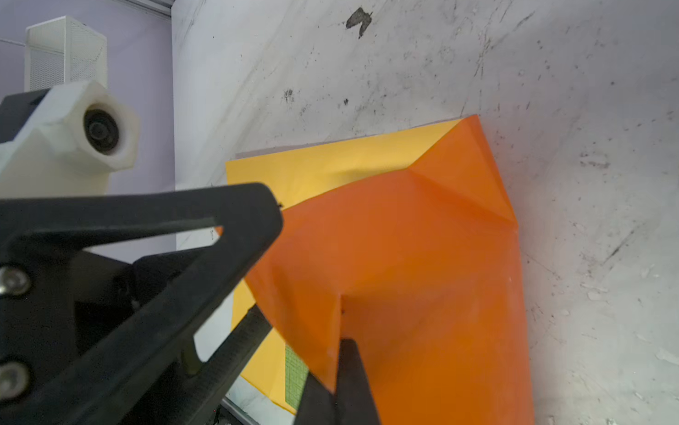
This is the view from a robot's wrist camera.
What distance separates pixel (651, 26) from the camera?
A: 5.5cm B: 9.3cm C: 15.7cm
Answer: C
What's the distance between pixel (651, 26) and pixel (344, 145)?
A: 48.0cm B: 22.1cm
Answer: B
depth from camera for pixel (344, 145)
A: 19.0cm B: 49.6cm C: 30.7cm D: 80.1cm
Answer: C
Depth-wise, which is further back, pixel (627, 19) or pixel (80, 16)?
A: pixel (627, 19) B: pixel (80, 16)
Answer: B
